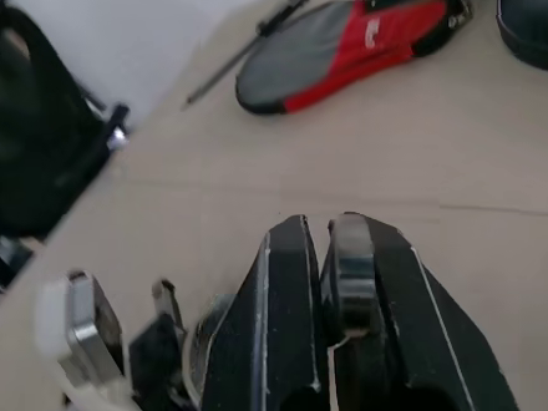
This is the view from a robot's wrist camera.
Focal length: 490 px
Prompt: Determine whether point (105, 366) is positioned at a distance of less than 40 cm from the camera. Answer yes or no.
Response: yes

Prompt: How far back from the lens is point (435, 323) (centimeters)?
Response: Point (435, 323) sits about 6 cm away.

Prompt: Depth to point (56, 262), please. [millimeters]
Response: Maybe 613 mm.

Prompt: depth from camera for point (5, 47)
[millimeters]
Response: I'd estimate 978 mm.

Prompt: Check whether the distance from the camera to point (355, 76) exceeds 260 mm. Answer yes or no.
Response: yes

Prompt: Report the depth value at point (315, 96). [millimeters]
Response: I'd estimate 469 mm.

